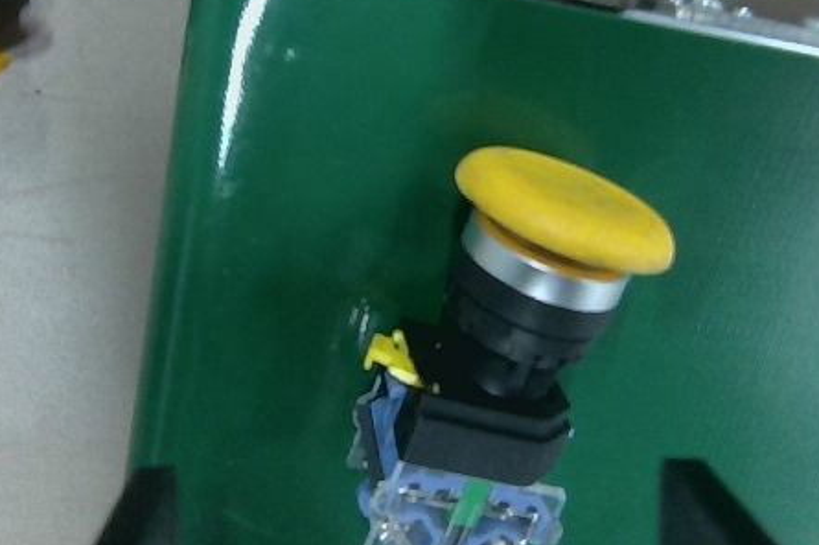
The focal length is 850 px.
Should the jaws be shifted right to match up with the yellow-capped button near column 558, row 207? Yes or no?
Yes

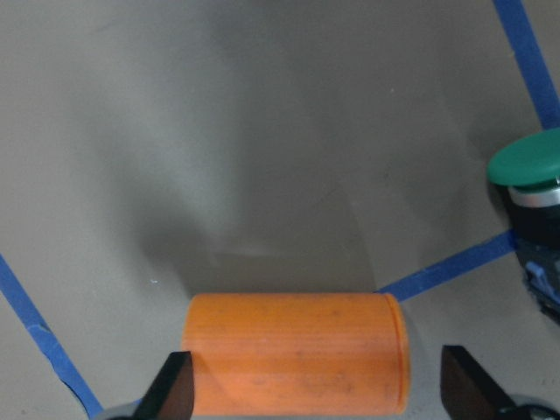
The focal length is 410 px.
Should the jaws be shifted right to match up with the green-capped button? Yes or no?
Yes

